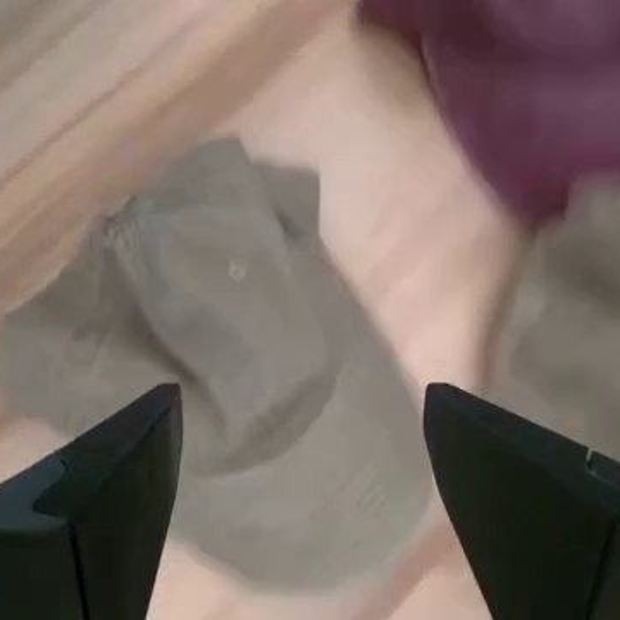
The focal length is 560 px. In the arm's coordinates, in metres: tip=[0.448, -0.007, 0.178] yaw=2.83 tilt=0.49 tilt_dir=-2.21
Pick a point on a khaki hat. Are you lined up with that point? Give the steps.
Khaki hat: pixel (221, 347)
Going straight down, the gripper lands at: (233, 394)
Error right in the picture ≈ -0.004 m
Error up in the picture ≈ 0.020 m
Picture right, in the arm's axes = (cos(yaw), sin(yaw)) = (cos(2.83), sin(2.83)) = (-0.952, 0.307)
Picture up, in the arm's axes = (-sin(yaw), cos(yaw)) = (-0.307, -0.952)
Move = error right × picture right + error up × picture up = -0.004 × (-0.952, 0.307) + 0.020 × (-0.307, -0.952) = (-0.002, -0.020) m
Target = tip + move = (0.448, -0.007) + (-0.002, -0.020) = (0.446, -0.027) m
Distance to move = √((-0.002)² + (-0.020)²) = 0.02010 m
Lined up (within 0.02 m)? 0.02010 ≥ 0.02, so no
